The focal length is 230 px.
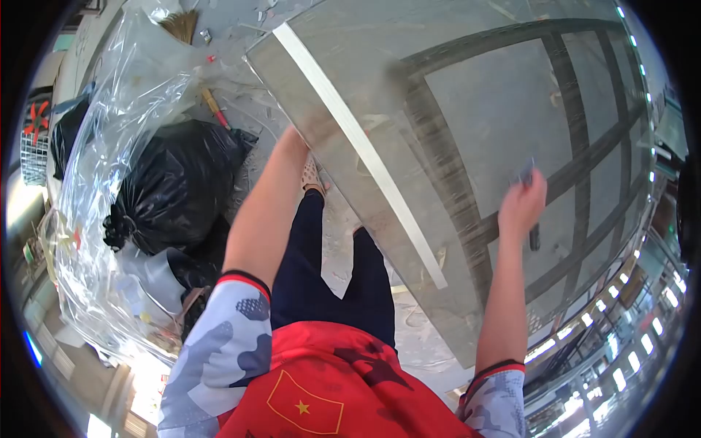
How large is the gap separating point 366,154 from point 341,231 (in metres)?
0.93

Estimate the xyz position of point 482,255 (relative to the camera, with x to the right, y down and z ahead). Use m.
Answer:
(0.286, 0.093, 0.430)

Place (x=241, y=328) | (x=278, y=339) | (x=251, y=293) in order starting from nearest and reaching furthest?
(x=241, y=328), (x=251, y=293), (x=278, y=339)

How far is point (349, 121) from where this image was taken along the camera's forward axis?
0.31 meters

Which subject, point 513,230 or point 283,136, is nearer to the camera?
point 513,230

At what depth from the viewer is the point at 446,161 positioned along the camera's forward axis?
0.34 m

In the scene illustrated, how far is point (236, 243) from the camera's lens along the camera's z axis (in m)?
0.28

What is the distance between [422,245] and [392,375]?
0.784 ft

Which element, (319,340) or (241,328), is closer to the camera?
(241,328)

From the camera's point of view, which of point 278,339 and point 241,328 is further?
point 278,339

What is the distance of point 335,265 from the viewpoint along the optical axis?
4.388 feet

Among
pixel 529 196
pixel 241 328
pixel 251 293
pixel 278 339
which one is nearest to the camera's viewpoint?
pixel 241 328

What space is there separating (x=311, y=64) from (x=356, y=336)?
54.0 cm

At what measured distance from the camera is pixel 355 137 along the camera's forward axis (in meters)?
0.32

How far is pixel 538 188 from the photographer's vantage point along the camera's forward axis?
0.939 feet

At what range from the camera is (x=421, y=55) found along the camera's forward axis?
0.27 metres

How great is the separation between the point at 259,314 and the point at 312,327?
270 mm

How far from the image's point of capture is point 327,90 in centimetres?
29.2

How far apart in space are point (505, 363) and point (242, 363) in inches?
14.08

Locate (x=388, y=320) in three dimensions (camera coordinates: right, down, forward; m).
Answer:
(0.103, 0.316, 0.600)

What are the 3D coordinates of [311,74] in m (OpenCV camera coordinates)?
(-0.061, -0.203, 0.280)

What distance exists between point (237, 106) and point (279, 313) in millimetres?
1003

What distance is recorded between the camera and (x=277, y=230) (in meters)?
0.33
